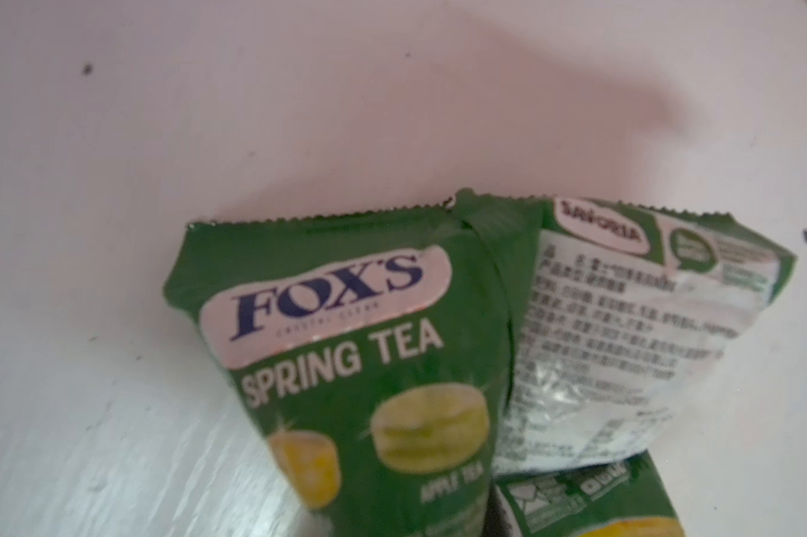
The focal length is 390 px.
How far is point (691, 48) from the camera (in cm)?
11.5
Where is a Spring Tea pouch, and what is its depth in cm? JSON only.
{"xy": [654, 284], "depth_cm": 7.8}
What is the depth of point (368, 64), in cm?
9.2
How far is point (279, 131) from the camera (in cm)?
9.0
